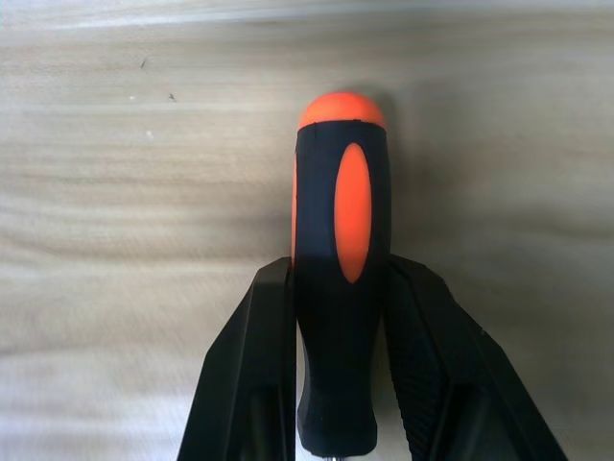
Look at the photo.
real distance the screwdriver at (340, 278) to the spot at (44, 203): 9.8 cm
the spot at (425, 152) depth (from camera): 10.7 cm
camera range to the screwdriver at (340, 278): 8.4 cm
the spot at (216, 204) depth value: 11.3 cm
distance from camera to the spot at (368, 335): 8.8 cm
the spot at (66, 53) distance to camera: 12.3 cm
